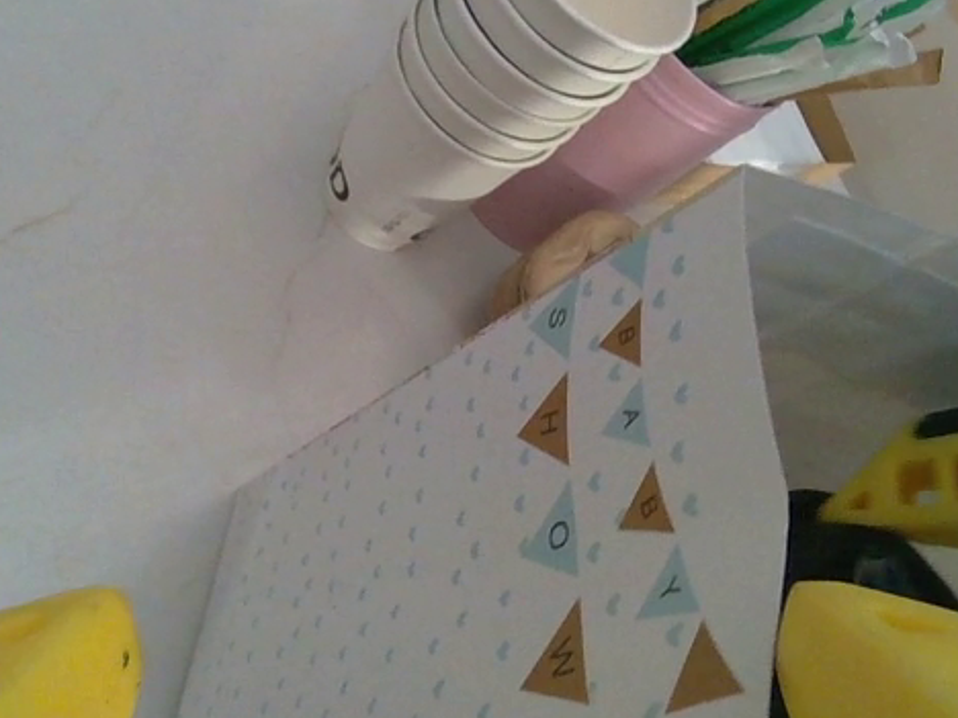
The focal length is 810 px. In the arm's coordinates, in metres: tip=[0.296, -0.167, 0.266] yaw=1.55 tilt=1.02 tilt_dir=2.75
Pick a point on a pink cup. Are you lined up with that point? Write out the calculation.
Pink cup: at (660, 131)
Spot straight below the gripper: (105, 700)
Error right in the image ≈ 0.186 m
Error up in the image ≈ 0.244 m
Image right, in the arm's axes = (cos(yaw), sin(yaw)) = (cos(1.55), sin(1.55)) = (0.021, 1.000)
Image up, in the arm's axes = (-sin(yaw), cos(yaw)) = (-1.000, 0.021)
Move = error right · image right + error up · image up = 0.186 · (0.021, 1.000) + 0.244 · (-1.000, 0.021) = (-0.240, 0.191) m
Goal = tip + move = (0.296, -0.167) + (-0.240, 0.191) = (0.056, 0.024) m
Distance to move = √((-0.240)² + 0.191²) = 0.307 m
Lined up (within 0.02 m)? 0.307 ≥ 0.02, so no
